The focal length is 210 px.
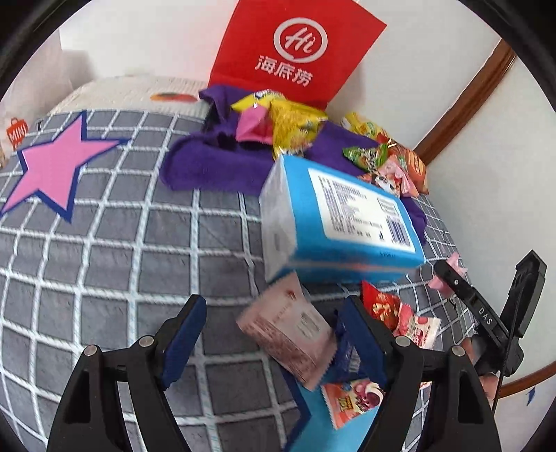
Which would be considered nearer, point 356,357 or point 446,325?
point 356,357

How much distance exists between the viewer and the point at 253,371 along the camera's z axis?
118mm

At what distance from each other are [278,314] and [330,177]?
0.114 m

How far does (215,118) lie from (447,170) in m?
0.725

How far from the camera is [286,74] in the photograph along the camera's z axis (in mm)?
273

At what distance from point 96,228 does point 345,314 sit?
7.13 inches

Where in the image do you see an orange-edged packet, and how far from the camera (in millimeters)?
(351, 396), 117 millimeters

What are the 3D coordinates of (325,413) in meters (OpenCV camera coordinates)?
(0.036, 0.124, 0.114)

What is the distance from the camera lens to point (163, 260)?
0.443ft

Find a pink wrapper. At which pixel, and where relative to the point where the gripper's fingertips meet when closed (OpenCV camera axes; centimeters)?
[254,125], offset (-2.4, -16.7, 8.7)

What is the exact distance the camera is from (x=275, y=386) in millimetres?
117

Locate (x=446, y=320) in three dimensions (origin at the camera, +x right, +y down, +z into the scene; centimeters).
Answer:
(26.1, 11.9, 23.1)

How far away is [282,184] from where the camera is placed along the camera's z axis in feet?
0.492

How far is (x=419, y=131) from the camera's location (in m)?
0.524

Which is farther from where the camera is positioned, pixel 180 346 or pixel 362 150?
pixel 362 150

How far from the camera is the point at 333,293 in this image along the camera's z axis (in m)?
0.174

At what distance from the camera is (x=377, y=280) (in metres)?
0.197

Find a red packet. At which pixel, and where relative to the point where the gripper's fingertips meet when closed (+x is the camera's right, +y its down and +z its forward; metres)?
(381, 308), offset (0.095, 0.024, 0.037)

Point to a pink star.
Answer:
[56, 167]

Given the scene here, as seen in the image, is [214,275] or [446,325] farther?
[446,325]

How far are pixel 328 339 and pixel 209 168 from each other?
165mm

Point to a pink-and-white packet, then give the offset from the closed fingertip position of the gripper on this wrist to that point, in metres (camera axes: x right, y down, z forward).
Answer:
(419, 330), offset (0.137, 0.050, 0.026)

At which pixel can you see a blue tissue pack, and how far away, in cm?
[341,223], 14.2 cm
